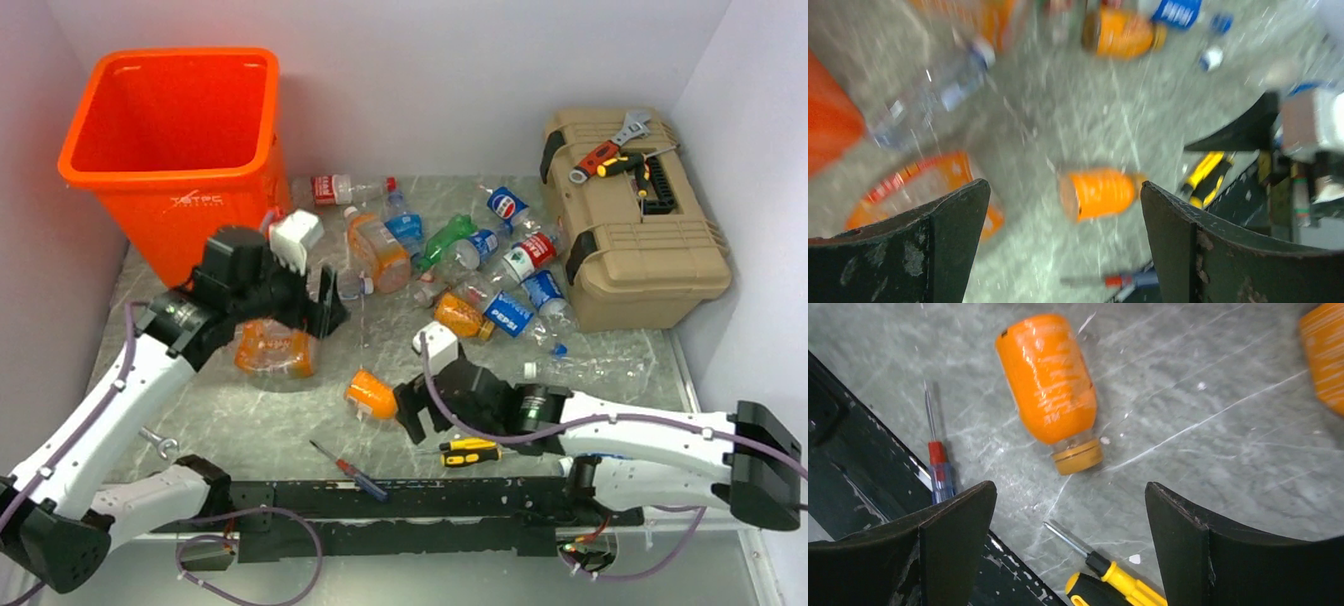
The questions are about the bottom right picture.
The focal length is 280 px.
[request] My fingers vs the yellow-handled screwdriver located at [1112, 580]: how far apart, left to right? A rough figure will do. Reply in plain English.
[reply] 3 centimeters to the right to line up with the yellow-handled screwdriver located at [1112, 580].
[request] How far off is the yellow-handled screwdriver located at [1112, 580] from whoever took this picture? A rough figure will do. Answer in a sentence.
[reply] The yellow-handled screwdriver located at [1112, 580] sits about 22 centimeters away.
